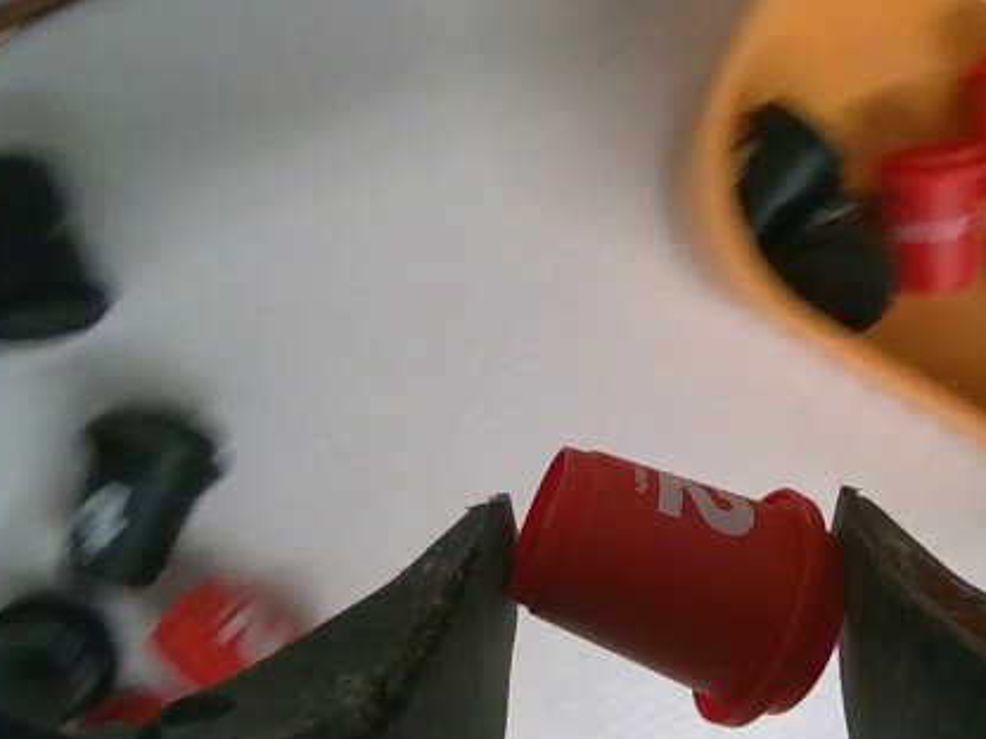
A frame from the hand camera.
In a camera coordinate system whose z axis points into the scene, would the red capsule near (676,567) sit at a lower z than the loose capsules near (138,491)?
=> yes
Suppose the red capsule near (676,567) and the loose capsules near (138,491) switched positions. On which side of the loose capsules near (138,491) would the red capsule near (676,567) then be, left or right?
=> left
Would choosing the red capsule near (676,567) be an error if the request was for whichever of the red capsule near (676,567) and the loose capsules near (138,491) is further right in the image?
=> no
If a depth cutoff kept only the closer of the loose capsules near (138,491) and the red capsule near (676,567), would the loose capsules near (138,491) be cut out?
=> yes
